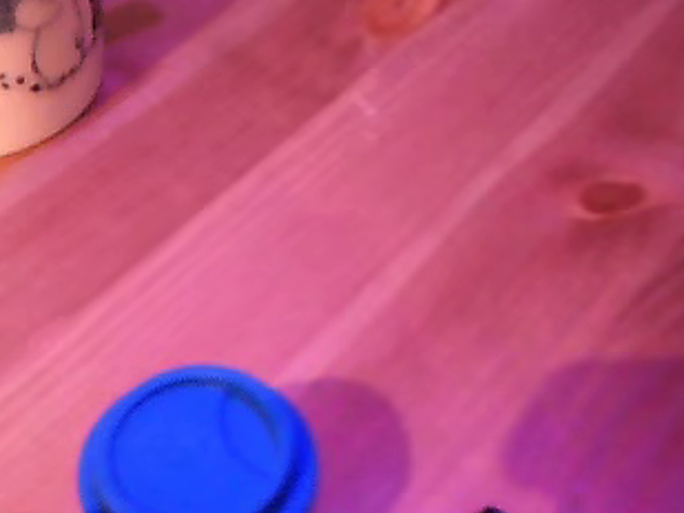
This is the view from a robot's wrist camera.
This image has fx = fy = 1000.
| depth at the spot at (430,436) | 20 cm. |
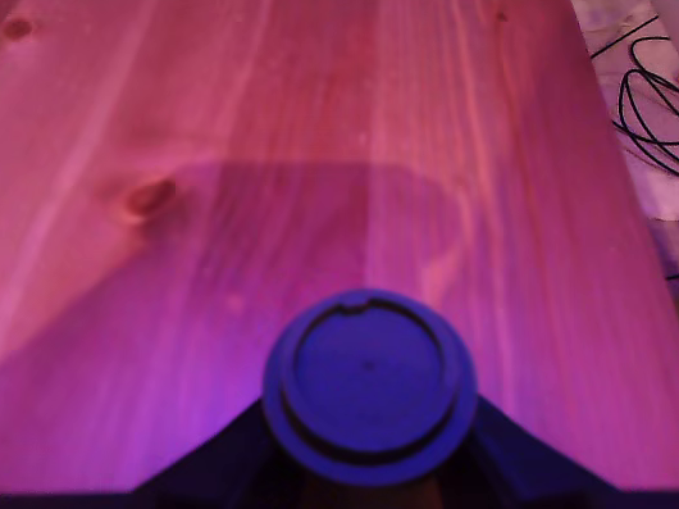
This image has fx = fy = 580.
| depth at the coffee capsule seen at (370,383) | 9 cm. |
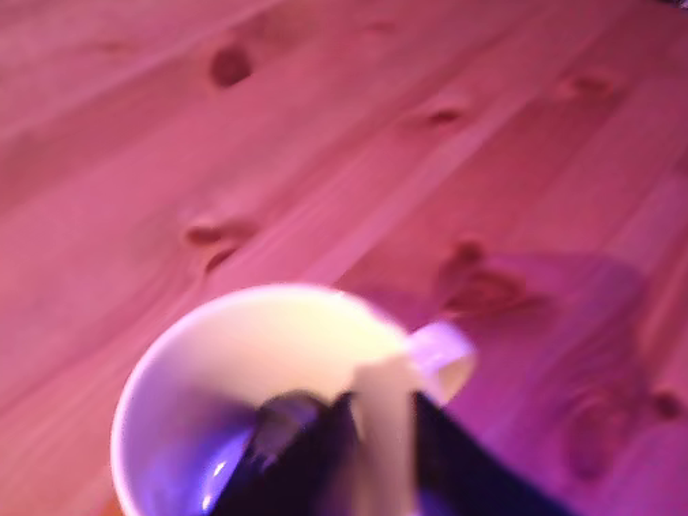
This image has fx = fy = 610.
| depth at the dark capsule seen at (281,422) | 20 cm. |
